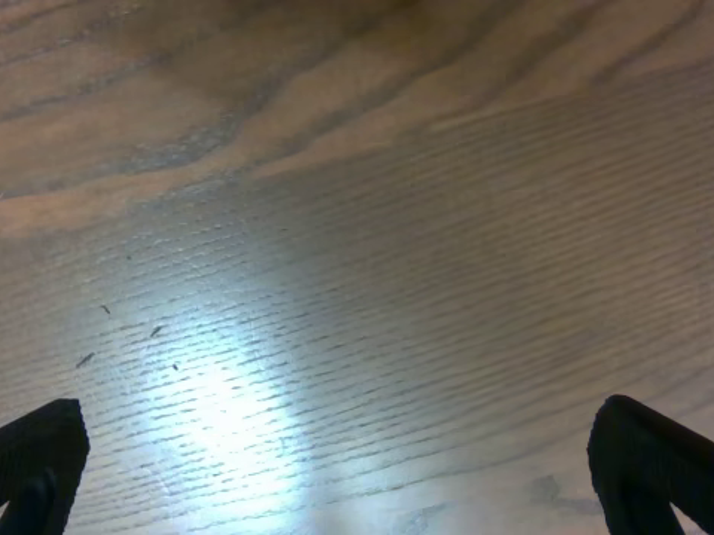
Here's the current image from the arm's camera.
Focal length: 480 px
From the lens, the point at column 652, row 428 is about 3.1 inches away.
In the depth comparison of the point at column 106, row 425 and the point at column 658, row 394, the closer one is the point at column 106, row 425.
The direct distance between the point at column 338, row 355 and the point at column 616, row 124 works out to 5.9 inches.
Along the camera's viewing axis, the point at column 383, row 211 is 7.9 inches out.
The scene depth at the point at column 338, row 355 is 8.5 inches.
The Euclidean distance from the point at column 693, row 269 to the point at column 652, row 428 measures 7.3 inches.
The straight-line distance between the point at column 106, row 425 and the point at column 658, row 394 is 10.3 inches.
Judging by eye, the point at column 616, row 124 is 8.1 inches from the camera.
